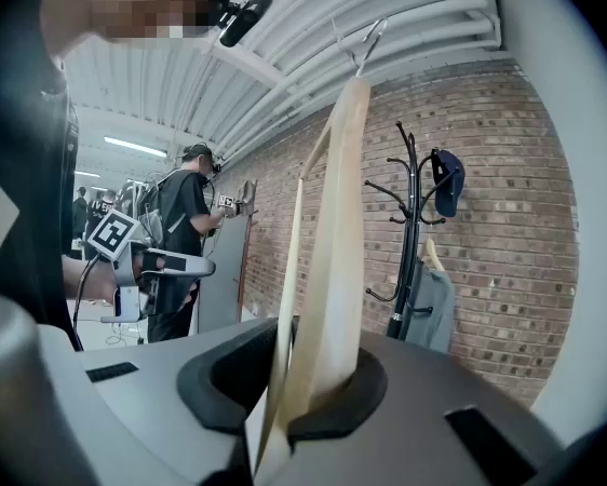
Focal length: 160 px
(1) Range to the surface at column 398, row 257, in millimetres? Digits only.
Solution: 861
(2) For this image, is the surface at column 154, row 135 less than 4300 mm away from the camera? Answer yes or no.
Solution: yes
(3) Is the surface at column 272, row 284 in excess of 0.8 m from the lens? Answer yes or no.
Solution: yes
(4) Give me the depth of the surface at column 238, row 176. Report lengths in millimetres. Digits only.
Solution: 2413
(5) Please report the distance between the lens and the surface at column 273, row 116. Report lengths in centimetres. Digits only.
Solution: 142.2
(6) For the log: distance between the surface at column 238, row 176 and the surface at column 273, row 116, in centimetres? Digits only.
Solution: 127.7
